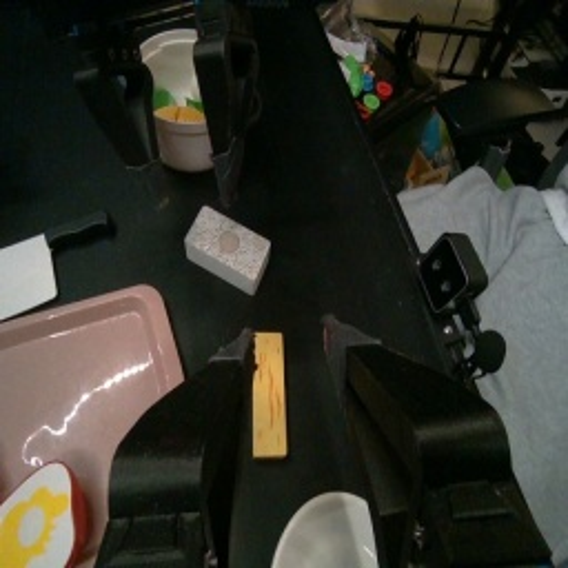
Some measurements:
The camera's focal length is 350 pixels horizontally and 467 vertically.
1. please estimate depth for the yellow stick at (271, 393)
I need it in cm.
31.3 cm from the camera.
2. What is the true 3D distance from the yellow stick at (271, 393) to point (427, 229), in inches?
Around 25.0 in, point to point.
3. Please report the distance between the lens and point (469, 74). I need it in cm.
That's 276.3 cm.
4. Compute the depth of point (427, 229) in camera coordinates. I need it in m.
Its depth is about 0.818 m.
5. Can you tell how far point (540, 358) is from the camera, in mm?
Approximately 643 mm.
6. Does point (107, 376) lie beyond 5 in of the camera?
Yes.
